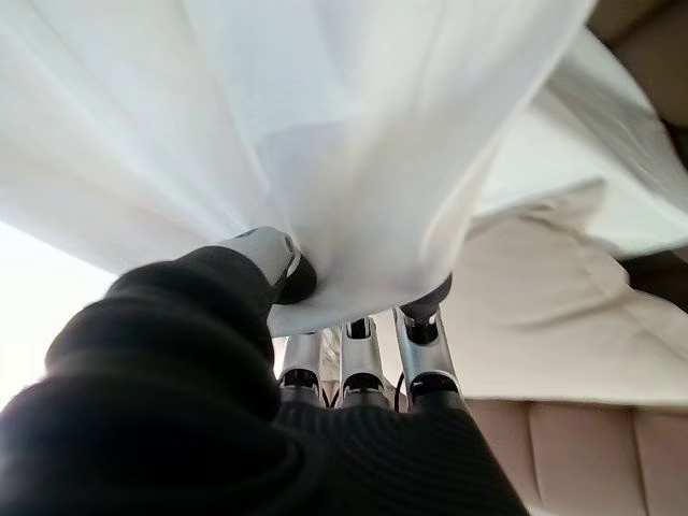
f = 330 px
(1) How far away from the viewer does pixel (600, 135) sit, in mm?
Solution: 387 mm
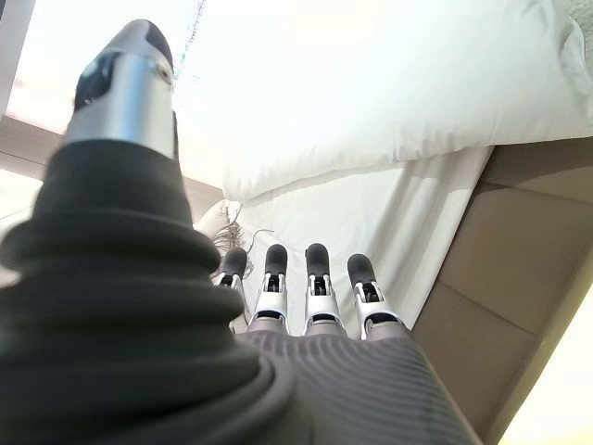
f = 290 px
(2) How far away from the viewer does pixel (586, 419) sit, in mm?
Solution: 450 mm
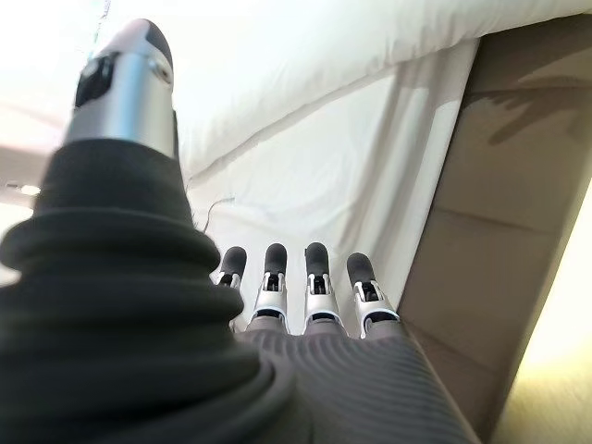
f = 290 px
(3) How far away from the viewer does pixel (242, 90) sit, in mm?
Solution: 666 mm
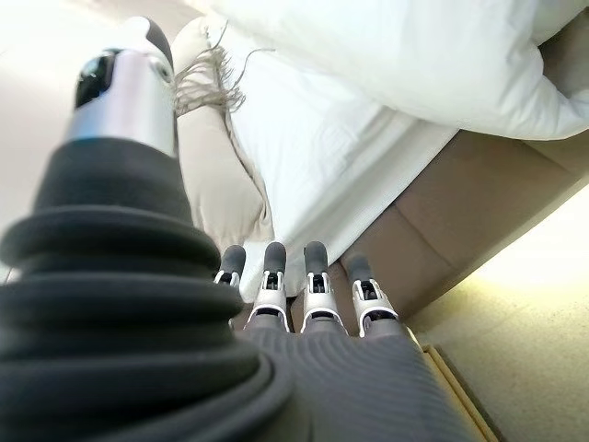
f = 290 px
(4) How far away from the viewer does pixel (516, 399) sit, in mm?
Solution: 492 mm
